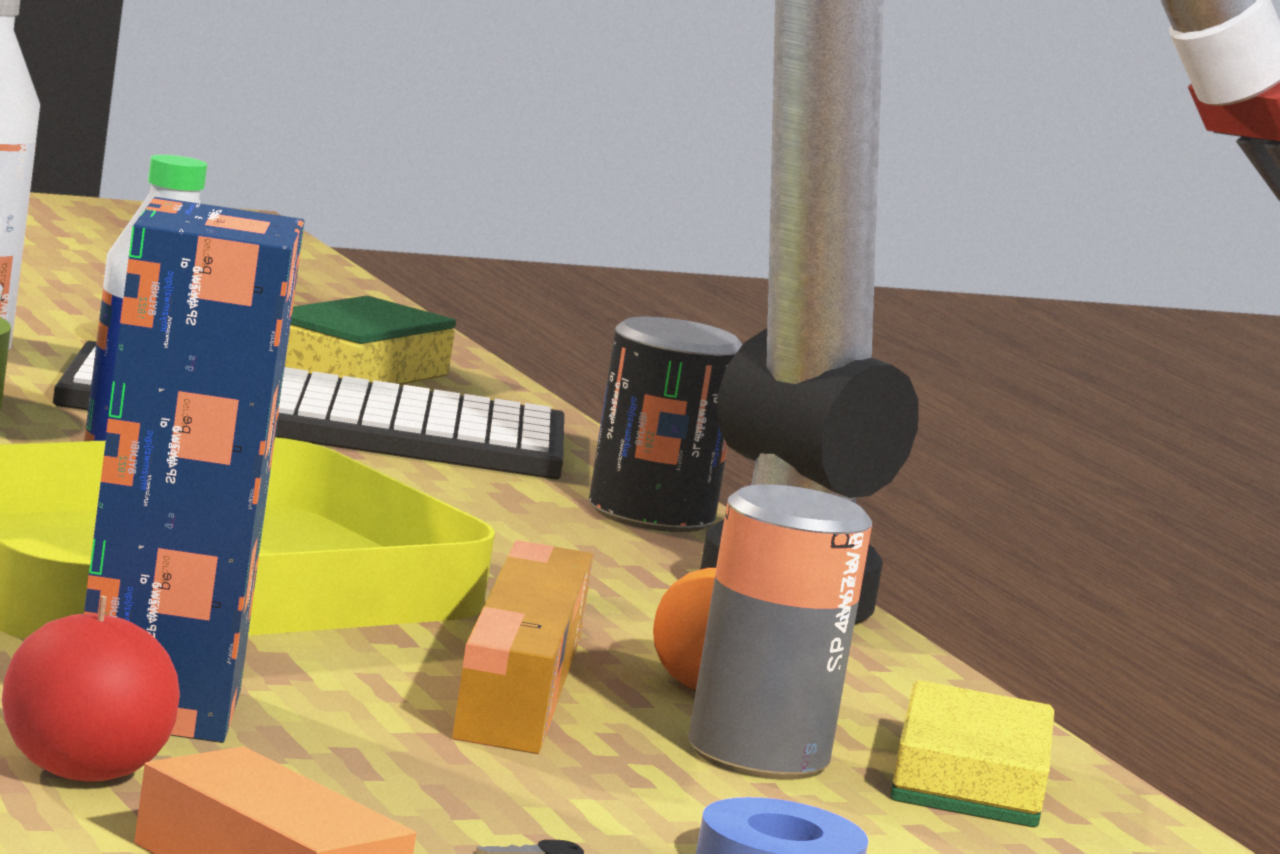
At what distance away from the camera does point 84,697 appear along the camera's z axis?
1.401 metres

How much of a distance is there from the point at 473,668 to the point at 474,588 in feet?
0.659

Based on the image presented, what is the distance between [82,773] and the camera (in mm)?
1417

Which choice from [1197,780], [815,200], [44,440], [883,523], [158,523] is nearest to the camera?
[158,523]

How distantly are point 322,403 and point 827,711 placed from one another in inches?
23.51

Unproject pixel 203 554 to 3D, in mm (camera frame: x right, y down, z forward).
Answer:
(-186, 54, 1489)

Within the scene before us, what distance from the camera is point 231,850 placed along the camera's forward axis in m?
1.333

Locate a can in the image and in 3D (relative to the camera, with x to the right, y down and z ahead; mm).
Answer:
(779, 631), at (62, 91, 1558)

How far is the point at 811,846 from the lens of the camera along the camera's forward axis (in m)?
1.438

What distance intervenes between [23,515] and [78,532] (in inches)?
1.39

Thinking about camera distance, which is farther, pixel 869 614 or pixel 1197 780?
pixel 1197 780

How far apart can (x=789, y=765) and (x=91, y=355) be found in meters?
0.703

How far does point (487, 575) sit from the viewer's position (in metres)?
1.768

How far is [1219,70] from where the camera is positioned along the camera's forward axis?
203.3 centimetres

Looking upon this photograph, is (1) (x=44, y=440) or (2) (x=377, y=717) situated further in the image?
(1) (x=44, y=440)

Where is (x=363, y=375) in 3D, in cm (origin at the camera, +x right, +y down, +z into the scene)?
(-17.4, -3.2, 220.7)

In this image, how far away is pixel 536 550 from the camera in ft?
5.656

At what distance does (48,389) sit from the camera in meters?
2.090
